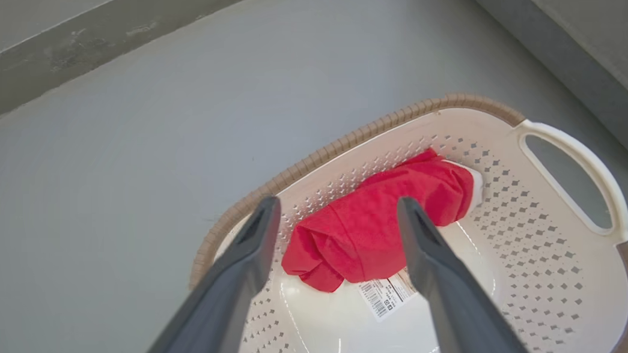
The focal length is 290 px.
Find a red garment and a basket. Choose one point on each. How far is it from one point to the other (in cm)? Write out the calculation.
Red garment: at (378, 223), depth ≈ 27.2 cm
Basket: at (545, 253), depth ≈ 26.5 cm
Offset across the image ≈ 15.8 cm
Depth offset = 27.2 − 26.5 = 0.7 cm
Straight-line distance = √(offset across the image² + depth offset²) = √(15.8² + 0.7²) = 15.8 cm
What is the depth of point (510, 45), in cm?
45.1
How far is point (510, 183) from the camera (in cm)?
26.7
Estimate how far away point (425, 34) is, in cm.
45.4
